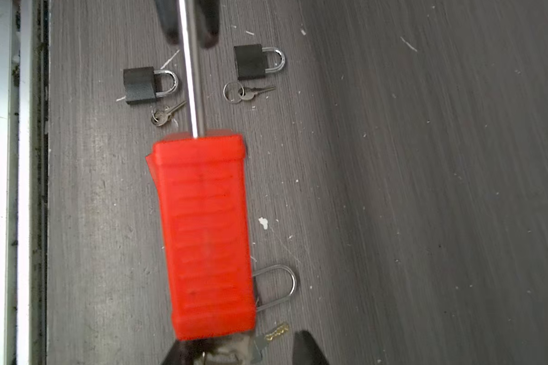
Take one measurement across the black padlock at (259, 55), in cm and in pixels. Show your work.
Real size ~ 3.3 cm
Edges: (258, 43), (262, 77)
Size in the image = sqrt((262 - 258)**2 + (77 - 43)**2) = 34 px
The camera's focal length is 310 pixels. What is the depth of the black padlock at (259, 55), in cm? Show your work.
Depth = focal length * real size / size in the image = 310 * 3.3 / 34 = 30.1 cm
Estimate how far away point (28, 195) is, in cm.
27.5
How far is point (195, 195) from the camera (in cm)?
6.7
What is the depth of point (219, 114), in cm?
30.4
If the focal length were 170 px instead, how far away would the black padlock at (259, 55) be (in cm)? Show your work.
Depth = focal length * real size / size in the image = 170 * 3.3 / 34 = 16.5 cm
